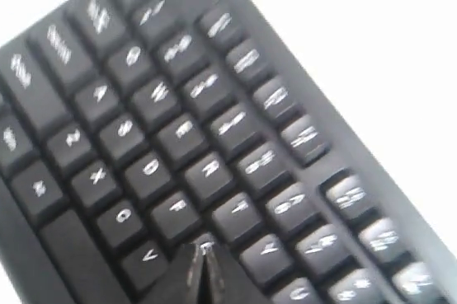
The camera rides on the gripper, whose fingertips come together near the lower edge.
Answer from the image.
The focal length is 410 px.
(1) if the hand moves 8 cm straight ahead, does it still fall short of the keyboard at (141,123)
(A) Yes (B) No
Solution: B
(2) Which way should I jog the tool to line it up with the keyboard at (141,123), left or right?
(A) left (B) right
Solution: A
